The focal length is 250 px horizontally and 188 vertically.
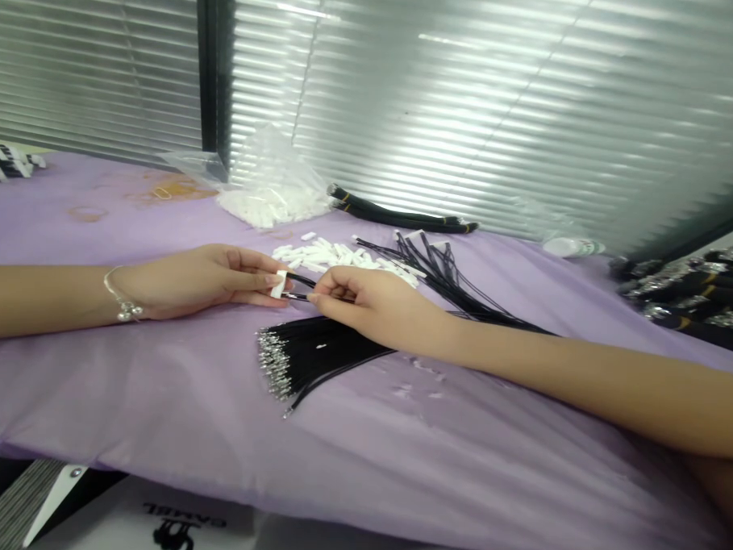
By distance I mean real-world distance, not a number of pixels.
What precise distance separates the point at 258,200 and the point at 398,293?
0.348 m

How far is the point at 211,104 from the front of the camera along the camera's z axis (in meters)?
0.419

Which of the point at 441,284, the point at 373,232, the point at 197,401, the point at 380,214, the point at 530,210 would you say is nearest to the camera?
the point at 197,401

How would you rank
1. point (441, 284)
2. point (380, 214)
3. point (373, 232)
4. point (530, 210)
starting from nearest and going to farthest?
point (441, 284) → point (373, 232) → point (380, 214) → point (530, 210)

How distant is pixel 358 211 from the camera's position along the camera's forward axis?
1.734 ft

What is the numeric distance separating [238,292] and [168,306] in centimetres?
6.3

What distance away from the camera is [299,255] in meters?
0.313

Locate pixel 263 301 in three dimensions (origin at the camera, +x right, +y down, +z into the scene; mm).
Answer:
(-91, 32, 211)

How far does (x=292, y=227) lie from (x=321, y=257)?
0.377 feet

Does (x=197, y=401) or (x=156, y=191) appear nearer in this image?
(x=197, y=401)

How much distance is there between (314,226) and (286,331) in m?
0.287

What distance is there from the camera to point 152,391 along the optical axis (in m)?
0.121

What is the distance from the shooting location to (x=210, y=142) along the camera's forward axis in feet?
1.534

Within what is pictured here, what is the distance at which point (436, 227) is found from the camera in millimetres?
609

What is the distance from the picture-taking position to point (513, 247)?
0.602 meters

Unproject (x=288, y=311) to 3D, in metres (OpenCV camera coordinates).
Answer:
(-0.070, 0.044, 0.221)

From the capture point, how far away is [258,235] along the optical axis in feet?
1.093

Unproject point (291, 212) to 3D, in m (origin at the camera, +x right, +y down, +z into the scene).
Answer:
(-0.130, -0.145, 0.426)

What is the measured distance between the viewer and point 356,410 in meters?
0.165

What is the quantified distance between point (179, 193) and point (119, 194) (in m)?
0.093

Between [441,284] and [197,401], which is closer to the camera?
[197,401]

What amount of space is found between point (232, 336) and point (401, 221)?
1.566 ft
